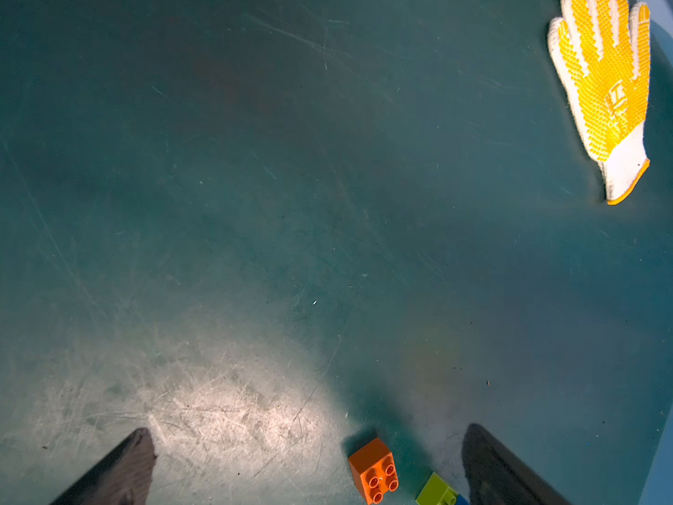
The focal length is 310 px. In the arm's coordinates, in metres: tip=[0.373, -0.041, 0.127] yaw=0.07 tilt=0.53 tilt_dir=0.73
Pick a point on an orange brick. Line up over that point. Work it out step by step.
Orange brick: pixel (373, 466)
Spot straight below the gripper: (233, 304)
Error right in the picture ≈ 0.098 m
Error up in the picture ≈ -0.131 m
Picture right, in the arm's axes = (cos(yaw), sin(yaw)) = (cos(0.07), sin(0.07)) = (0.998, 0.070)
Picture up, in the arm's axes = (-sin(yaw), cos(yaw)) = (-0.070, 0.998)
Move = error right × picture right + error up × picture up = 0.098 × (0.998, 0.070) + (-0.131) × (-0.070, 0.998) = (0.107, -0.124) m
Target = tip + move = (0.373, -0.041) + (0.107, -0.124) = (0.480, -0.165) m
Distance to move = √(0.107² + (-0.124)²) = 0.164 m
Lined up to begin with (within 0.02 m)? 0.164 ≥ 0.02, so no
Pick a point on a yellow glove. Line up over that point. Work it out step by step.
Yellow glove: pixel (599, 50)
Spot straight below the gripper: (233, 304)
Error right in the picture ≈ 0.338 m
Error up in the picture ≈ 0.188 m
Picture right, in the arm's axes = (cos(yaw), sin(yaw)) = (cos(0.07), sin(0.07)) = (0.998, 0.070)
Picture up, in the arm's axes = (-sin(yaw), cos(yaw)) = (-0.070, 0.998)
Move = error right × picture right + error up × picture up = 0.338 × (0.998, 0.070) + 0.188 × (-0.070, 0.998) = (0.324, 0.211) m
Target = tip + move = (0.373, -0.041) + (0.324, 0.211) = (0.697, 0.170) m
Distance to move = √(0.324² + 0.211²) = 0.387 m
Lined up to begin with (within 0.02 m)? 0.387 ≥ 0.02, so no
